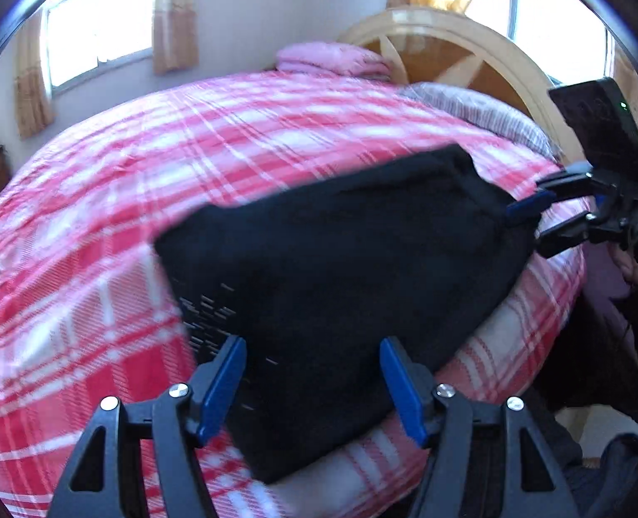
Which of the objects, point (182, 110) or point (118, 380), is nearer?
point (118, 380)

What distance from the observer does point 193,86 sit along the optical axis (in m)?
0.86

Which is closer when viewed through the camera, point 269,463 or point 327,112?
point 269,463

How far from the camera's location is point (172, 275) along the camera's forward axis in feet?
0.42

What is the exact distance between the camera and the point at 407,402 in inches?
2.90

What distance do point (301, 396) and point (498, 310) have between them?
152mm

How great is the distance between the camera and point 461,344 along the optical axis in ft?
0.41

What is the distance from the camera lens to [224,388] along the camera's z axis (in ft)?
0.26

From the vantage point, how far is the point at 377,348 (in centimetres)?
11.8

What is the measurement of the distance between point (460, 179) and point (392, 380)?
0.19m

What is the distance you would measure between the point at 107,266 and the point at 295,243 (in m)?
0.15

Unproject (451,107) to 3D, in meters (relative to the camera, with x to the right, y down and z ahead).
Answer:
(0.456, -0.526, 0.676)

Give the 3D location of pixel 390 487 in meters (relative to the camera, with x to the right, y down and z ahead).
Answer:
(0.040, 0.123, 0.093)

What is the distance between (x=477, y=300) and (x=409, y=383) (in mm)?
95

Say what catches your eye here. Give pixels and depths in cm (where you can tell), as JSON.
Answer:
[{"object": "black pants", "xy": [340, 265], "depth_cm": 13.9}, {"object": "striped pillow", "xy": [478, 111], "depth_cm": 60.7}, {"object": "wooden headboard", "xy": [466, 61]}, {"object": "pink folded blanket", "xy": [332, 61], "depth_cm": 94.1}, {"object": "red plaid bed", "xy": [111, 198], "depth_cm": 20.8}]

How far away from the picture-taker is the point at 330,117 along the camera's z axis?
425mm

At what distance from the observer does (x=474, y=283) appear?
0.14 m

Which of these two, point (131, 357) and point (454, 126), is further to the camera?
point (454, 126)
